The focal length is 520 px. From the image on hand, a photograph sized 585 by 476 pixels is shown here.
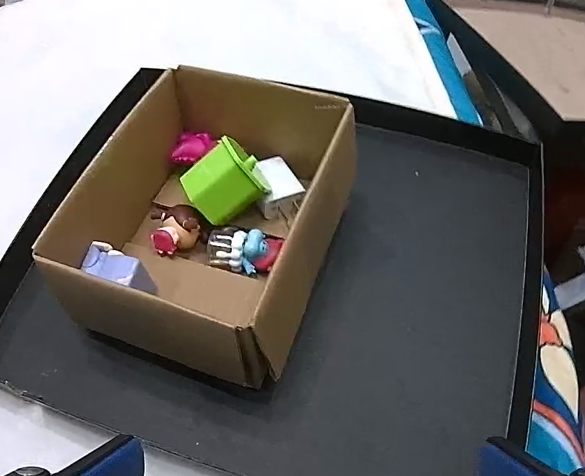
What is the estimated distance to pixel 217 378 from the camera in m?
0.366

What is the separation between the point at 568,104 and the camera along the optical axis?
1.962ft

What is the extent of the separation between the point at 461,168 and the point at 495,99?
207 mm

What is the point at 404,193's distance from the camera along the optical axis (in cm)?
46.5

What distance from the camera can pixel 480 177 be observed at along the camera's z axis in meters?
0.478

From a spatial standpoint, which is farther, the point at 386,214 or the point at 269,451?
the point at 386,214

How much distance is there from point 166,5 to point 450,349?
620mm

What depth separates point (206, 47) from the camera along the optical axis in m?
0.628

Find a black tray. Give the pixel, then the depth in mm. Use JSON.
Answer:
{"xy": [399, 301], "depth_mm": 403}

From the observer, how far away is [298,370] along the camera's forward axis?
0.370m

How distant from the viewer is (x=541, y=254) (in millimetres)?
395

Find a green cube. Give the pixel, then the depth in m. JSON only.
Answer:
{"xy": [219, 184], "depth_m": 0.386}

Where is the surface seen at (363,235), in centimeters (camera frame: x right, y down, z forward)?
(6.0, -0.3, 43.8)

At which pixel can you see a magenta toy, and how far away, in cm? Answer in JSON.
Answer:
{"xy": [191, 145], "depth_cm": 44.7}

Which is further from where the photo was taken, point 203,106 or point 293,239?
point 203,106

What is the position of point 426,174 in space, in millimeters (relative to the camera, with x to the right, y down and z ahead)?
(125, -62, 479)

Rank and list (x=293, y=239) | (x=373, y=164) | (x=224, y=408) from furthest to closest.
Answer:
(x=373, y=164)
(x=224, y=408)
(x=293, y=239)

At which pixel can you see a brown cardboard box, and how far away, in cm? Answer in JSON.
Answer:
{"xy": [183, 322], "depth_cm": 29.4}

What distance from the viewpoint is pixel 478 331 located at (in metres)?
0.388

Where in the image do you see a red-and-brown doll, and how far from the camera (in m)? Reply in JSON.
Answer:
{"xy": [176, 231], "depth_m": 0.402}

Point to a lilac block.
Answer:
[116, 266]

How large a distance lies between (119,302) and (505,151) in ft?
1.256

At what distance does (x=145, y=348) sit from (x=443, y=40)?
1.826 ft
